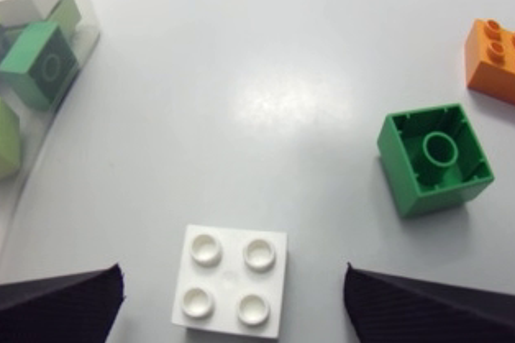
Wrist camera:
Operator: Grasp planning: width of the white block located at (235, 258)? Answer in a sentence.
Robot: To grasp the white block located at (235, 258), the gripper must open about 1.2 in.
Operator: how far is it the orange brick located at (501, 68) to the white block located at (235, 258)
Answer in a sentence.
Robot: A string stretched from the orange brick located at (501, 68) to the white block located at (235, 258) would measure 5.4 in.
